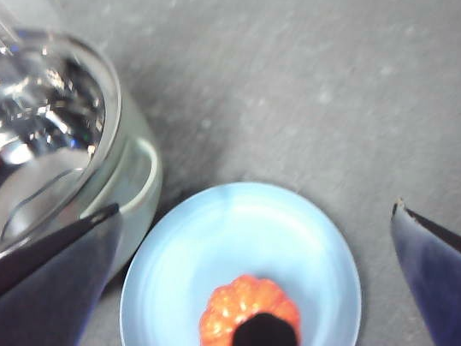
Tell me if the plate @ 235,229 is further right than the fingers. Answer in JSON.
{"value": false}
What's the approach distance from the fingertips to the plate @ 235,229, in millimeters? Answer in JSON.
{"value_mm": 203}
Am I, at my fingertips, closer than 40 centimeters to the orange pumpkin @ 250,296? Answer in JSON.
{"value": true}
